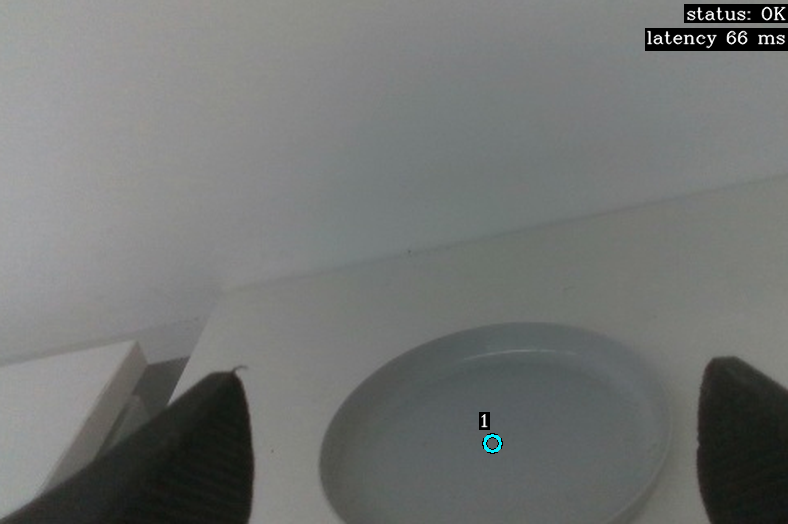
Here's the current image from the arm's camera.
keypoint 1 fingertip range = 29.8 centimetres
